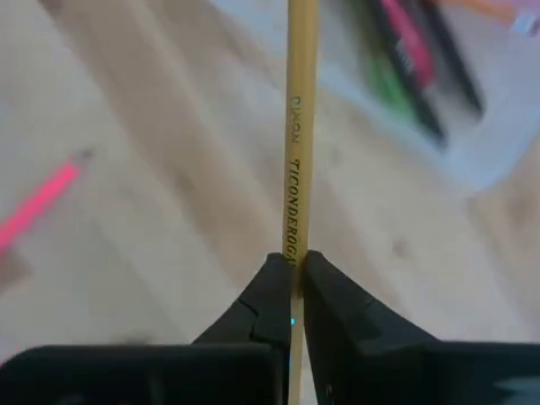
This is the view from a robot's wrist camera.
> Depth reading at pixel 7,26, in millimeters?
184
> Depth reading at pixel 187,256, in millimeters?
216
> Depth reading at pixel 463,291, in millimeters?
260
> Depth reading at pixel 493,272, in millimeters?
264
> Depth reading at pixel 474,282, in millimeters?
261
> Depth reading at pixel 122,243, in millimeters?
207
